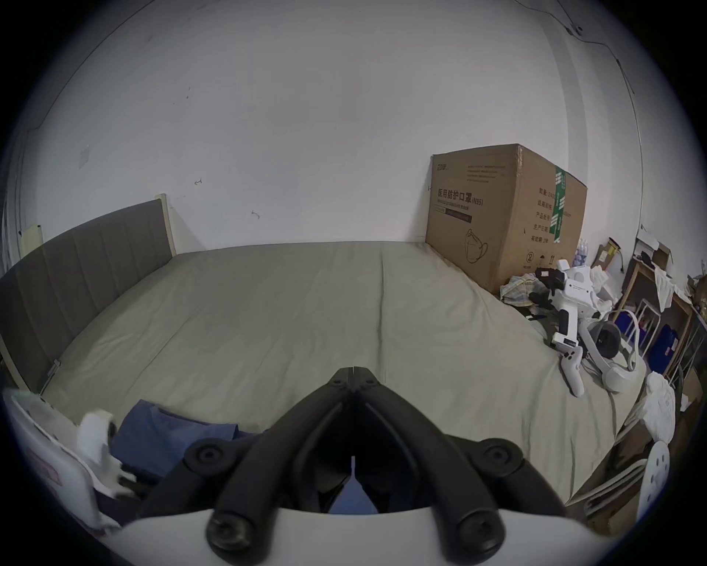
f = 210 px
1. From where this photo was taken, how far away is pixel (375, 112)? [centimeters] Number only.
79.4
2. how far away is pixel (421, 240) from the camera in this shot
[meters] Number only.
1.132
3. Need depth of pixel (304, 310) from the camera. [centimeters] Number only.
49.8
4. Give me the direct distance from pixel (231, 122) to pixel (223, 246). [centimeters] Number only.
67.6
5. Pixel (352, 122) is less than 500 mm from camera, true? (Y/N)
N
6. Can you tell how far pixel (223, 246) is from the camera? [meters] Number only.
1.012
